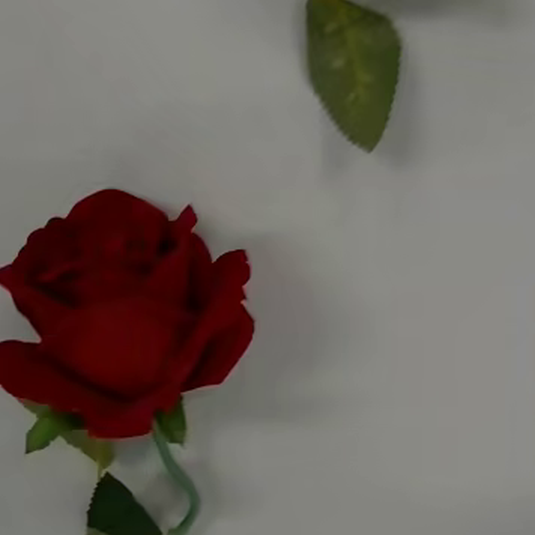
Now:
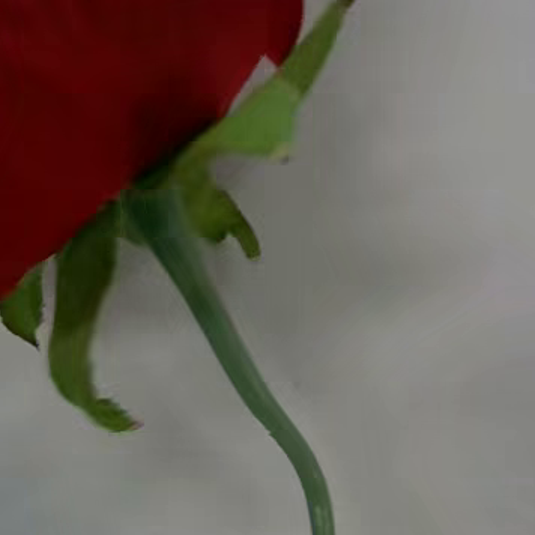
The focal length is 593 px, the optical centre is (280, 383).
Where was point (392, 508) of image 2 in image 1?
out of view
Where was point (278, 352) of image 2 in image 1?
out of view
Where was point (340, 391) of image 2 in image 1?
out of view
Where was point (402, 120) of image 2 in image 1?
out of view
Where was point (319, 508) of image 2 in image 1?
out of view
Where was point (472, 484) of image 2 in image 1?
out of view
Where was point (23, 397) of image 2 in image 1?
out of view
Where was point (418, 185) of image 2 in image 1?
out of view
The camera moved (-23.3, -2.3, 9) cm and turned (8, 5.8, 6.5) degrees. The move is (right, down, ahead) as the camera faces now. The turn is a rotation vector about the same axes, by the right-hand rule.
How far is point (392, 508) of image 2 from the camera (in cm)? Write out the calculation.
Match in image 1: out of view, so can't triangulate
Depth ≈ 13.8 cm
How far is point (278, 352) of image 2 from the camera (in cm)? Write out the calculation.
Match in image 1: out of view, so can't triangulate
Depth ≈ 12.9 cm
